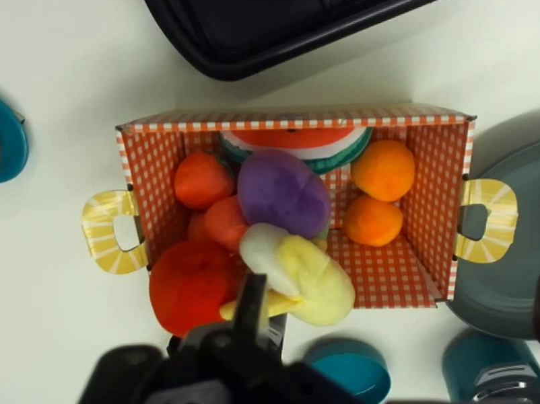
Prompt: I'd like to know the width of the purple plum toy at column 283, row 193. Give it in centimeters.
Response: Somewhere near 8 centimeters.

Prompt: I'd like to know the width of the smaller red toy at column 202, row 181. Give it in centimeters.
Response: Somewhere near 5 centimeters.

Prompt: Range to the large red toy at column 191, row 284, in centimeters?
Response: Roughly 38 centimeters.

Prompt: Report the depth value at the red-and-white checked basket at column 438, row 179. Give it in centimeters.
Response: Depth: 42 centimeters.

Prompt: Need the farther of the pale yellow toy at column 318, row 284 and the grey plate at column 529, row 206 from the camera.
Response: The grey plate is more distant.

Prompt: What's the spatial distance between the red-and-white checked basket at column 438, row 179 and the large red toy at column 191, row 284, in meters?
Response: Looks like 0.22 meters.

